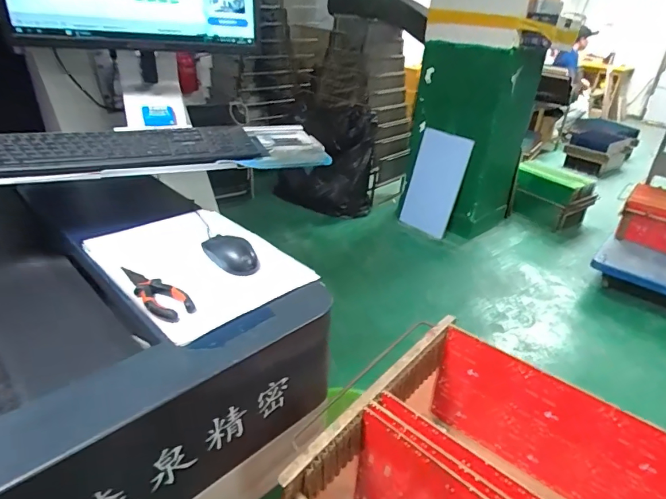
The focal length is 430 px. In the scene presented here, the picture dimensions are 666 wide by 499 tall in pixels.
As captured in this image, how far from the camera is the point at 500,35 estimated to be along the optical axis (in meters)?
2.113

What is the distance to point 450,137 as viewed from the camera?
99.32 inches

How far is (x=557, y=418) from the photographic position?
2.151 ft

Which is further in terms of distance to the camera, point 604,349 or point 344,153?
point 344,153

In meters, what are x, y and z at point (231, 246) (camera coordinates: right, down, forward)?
(-0.159, -0.004, 0.690)

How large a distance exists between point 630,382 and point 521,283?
72.5 cm

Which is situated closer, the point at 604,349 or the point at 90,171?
the point at 90,171

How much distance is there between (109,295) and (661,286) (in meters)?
2.321

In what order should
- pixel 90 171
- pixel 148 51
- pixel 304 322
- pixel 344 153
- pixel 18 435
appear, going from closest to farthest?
pixel 18 435, pixel 304 322, pixel 90 171, pixel 148 51, pixel 344 153

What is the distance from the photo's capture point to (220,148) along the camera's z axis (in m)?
0.814

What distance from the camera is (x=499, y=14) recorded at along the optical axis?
2.109 meters

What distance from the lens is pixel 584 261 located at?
2459 mm

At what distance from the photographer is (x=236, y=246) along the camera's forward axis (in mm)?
688

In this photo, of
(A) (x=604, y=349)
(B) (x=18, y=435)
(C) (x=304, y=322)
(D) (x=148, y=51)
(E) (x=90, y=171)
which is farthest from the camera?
(A) (x=604, y=349)

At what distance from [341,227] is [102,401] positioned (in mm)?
2395

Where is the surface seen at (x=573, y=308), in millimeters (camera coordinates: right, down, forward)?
(1218, 300, 2134)

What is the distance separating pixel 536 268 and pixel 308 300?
2168mm

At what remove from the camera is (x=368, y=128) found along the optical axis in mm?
2764

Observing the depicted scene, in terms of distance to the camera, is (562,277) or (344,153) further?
(344,153)

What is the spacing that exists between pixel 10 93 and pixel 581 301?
8.089 ft

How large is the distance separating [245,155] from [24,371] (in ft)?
1.785

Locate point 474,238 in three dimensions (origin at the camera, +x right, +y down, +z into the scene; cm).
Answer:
(88.7, -6.7, 266.0)

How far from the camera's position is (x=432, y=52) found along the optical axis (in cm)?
232.4
